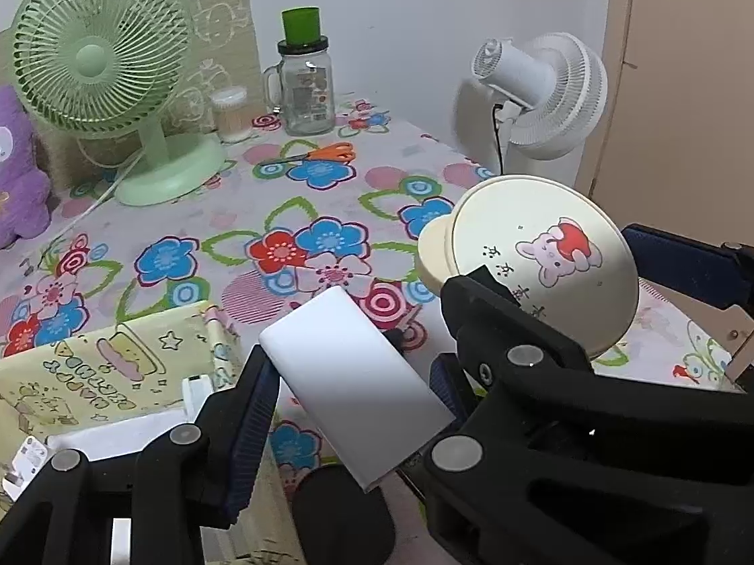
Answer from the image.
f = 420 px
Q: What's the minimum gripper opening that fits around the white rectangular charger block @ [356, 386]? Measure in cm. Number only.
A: 2.5
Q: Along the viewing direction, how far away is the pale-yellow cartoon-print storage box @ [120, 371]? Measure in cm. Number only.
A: 22.6
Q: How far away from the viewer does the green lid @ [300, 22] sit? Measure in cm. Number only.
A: 49.5
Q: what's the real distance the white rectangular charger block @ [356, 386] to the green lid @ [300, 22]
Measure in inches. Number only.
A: 21.0
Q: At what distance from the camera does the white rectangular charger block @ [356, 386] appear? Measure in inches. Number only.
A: 3.6
